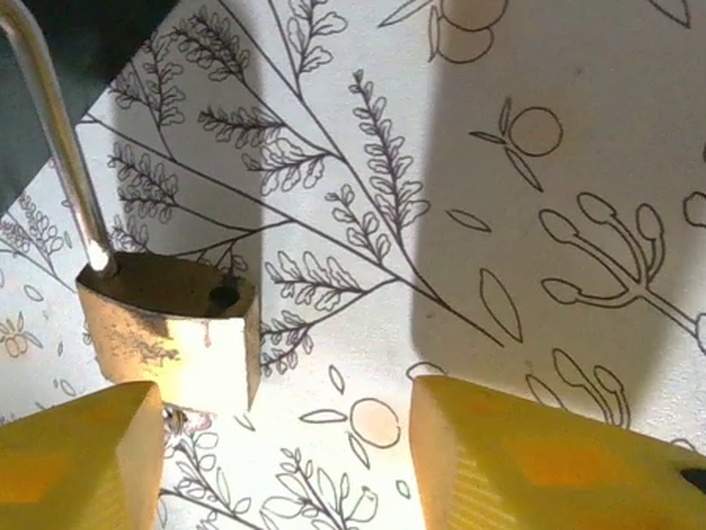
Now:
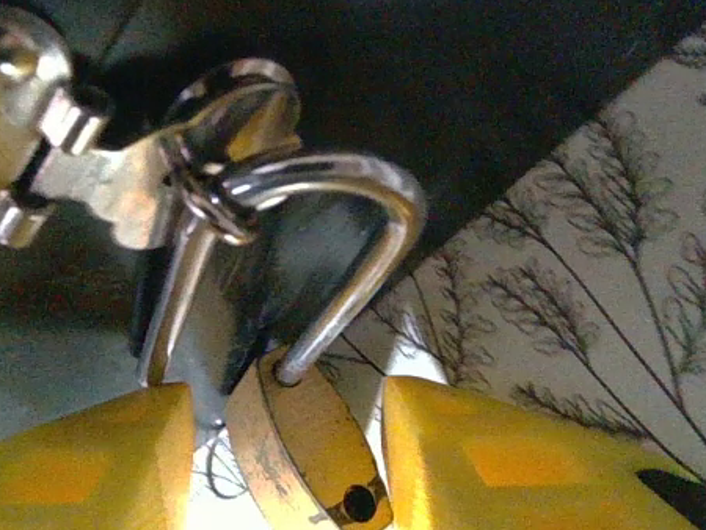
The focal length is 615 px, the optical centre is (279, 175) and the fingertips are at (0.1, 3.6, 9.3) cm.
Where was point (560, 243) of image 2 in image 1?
out of view
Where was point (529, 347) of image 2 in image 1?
[206, 78]
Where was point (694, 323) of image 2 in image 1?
[306, 36]
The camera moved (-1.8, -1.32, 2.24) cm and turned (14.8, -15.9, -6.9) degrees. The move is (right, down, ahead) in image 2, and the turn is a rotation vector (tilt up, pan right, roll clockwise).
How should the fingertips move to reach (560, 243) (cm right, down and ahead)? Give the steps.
In image 1: out of view, so can't triangulate
Depth ≈ 8.7 cm
Right of the camera = (x - centre x) · depth / focal length = (560 - 279) · 8.7 / 615 = 4.0 cm
Down from the camera = (y - centre y) · depth / focal length = (243 - 175) · 8.7 / 615 = 1.0 cm
From the fingertips = (right, down, depth) - fingertips = (4.0, 1.0, 8.7) - (0.1, 3.6, 9.3) = (3.9, -2.6, -0.6) cm
Between the fingers? no
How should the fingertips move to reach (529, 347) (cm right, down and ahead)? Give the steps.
In image 1: (206, 78)
Lens distortion: small
Without the rotation = (206, 78) rotated by (-14.8, 15.9, 6.9) degrees = (381, 241)
Parallax in x = 381 - 529 = -148 px
Pixels from centre = 381 - 279 = 102 px
Depth = (focal length · move right - pixels from centre · move ahead) / parallax = (615 · (-1.8) - 102 · 2.24) / (-148) = (-1107 - 228.48) / (-148) = -1335.48 / (-148) = 9.0 cm
Right of the camera = (x - centre x) · depth / focal length = (529 - 279) · 9.0 / 615 = 3.7 cm
Down from the camera = (y - centre y) · depth / focal length = (347 - 175) · 9.0 / 615 = 2.5 cm
From the fingertips = (right, down, depth) - fingertips = (3.7, 2.5, 9.0) - (0.1, 3.6, 9.3) = (3.6, -1.1, -0.3) cm
Between the fingers? maybe
